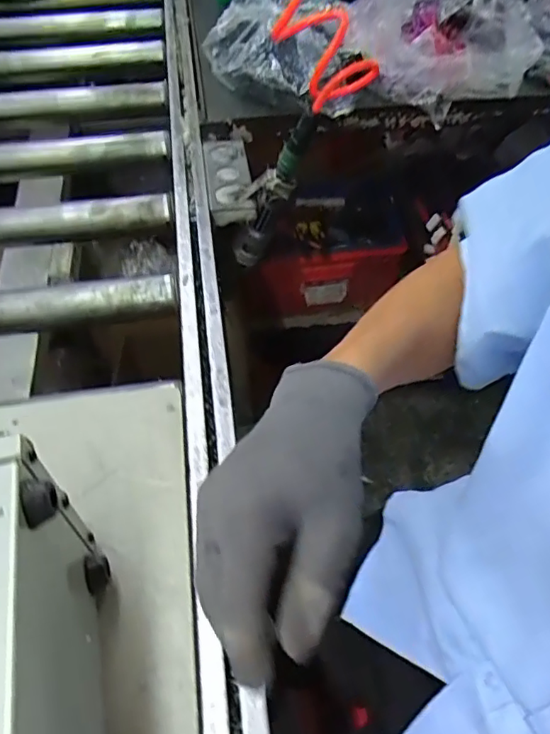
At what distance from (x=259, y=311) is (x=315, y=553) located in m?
0.768

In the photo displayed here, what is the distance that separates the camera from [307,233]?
1.006 meters

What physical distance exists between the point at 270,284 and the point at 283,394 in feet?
2.187

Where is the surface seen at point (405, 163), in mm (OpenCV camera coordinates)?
(266, -415, 1131)

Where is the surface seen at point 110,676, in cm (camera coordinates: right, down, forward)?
(-10.6, 19.8, 35.5)

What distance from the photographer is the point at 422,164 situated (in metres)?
1.160

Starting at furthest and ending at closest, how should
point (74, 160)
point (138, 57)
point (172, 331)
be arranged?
point (172, 331) → point (138, 57) → point (74, 160)

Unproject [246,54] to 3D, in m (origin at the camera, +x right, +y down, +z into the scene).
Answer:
(-0.038, -0.414, 0.734)

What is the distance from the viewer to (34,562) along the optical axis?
36.6 centimetres

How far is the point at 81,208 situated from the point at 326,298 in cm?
50.7

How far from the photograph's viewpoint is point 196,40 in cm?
99.1

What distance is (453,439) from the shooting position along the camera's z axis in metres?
1.263

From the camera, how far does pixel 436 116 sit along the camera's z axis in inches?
28.98

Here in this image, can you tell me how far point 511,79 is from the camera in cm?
73.8

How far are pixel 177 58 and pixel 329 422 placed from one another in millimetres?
804

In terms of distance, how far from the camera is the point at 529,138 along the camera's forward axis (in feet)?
3.811

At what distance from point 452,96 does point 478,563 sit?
614 mm

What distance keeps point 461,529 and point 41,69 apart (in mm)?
972

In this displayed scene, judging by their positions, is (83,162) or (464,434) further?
(464,434)

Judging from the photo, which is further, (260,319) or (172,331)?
(172,331)

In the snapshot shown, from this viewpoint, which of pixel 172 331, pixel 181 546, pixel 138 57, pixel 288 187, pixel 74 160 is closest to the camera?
pixel 181 546

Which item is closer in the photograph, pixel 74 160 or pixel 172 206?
pixel 172 206

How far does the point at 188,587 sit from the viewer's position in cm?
39.4
